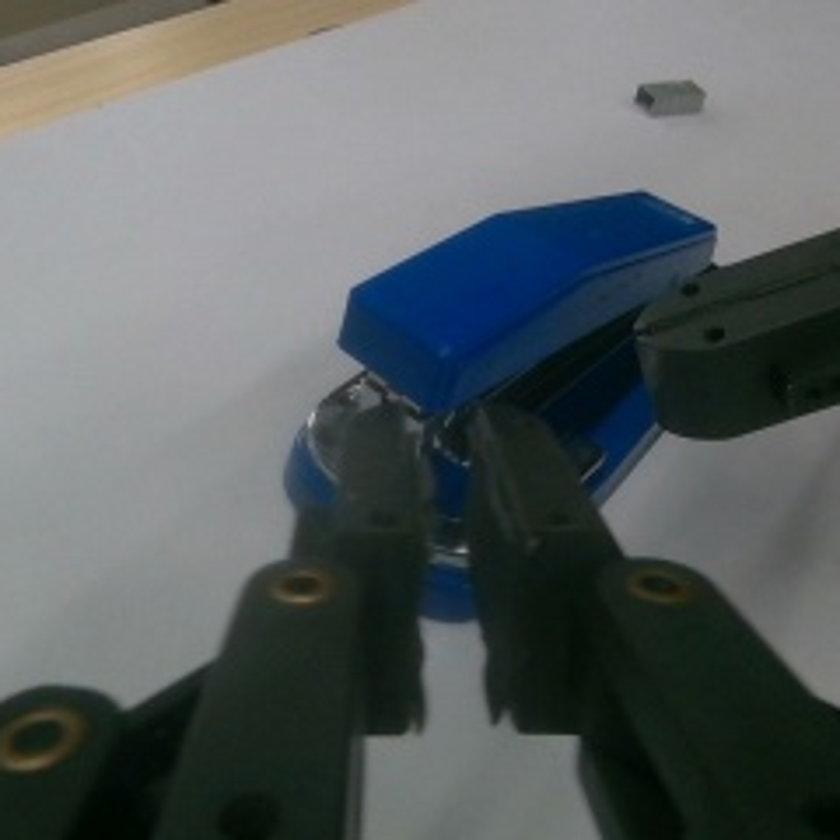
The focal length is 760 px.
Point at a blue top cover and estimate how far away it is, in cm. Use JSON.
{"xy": [453, 320], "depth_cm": 12.4}
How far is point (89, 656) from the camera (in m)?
0.142
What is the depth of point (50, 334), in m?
0.200
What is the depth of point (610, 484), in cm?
17.0
